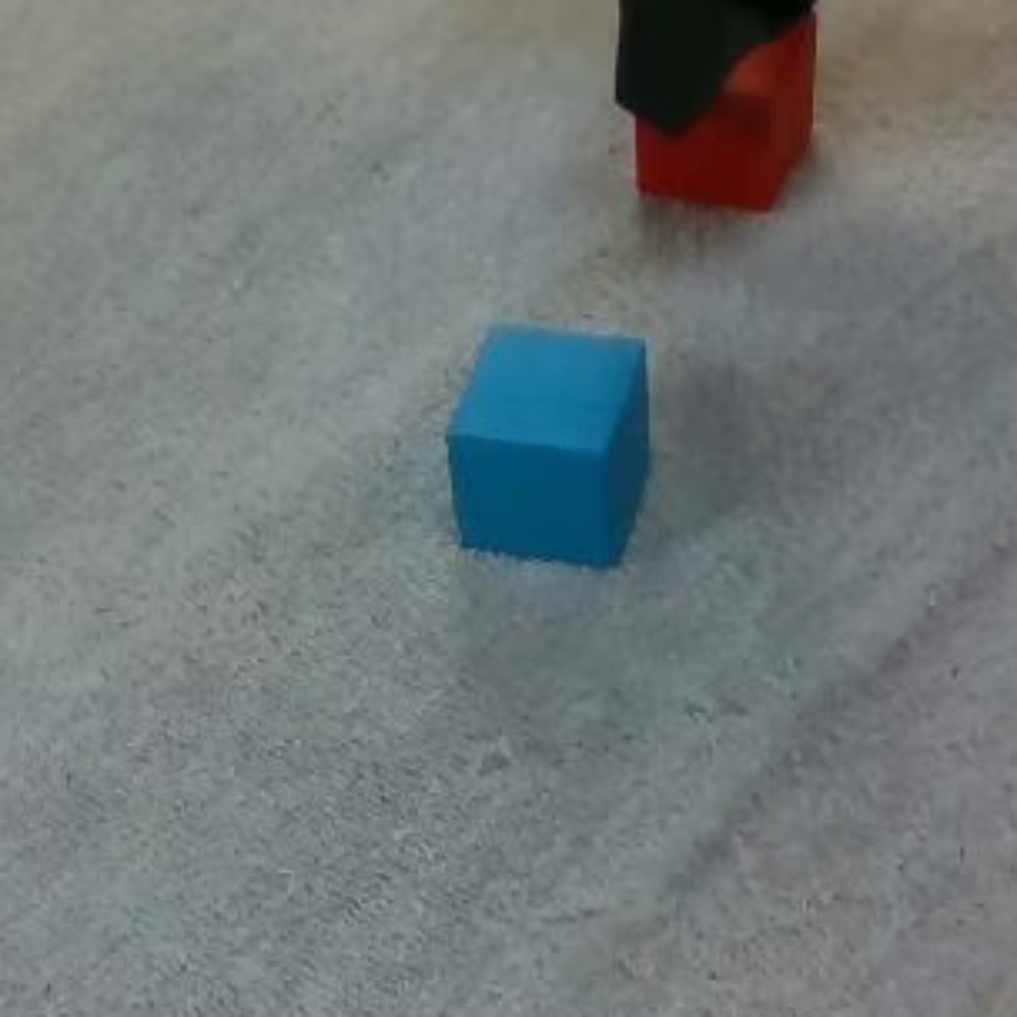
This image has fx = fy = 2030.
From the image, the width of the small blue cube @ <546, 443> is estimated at 48 mm.
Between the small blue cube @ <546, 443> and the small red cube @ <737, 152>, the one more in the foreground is the small blue cube.
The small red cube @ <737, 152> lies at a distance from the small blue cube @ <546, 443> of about 142 mm.
